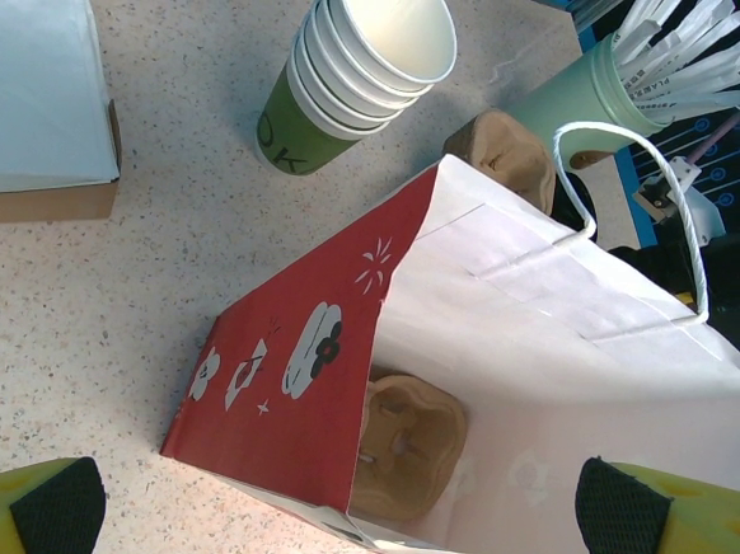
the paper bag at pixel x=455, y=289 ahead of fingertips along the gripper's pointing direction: 15 centimetres
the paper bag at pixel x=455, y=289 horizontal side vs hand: right
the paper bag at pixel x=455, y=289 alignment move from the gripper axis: 5 centimetres to the right, then 3 centimetres down
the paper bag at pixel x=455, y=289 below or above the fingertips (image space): above
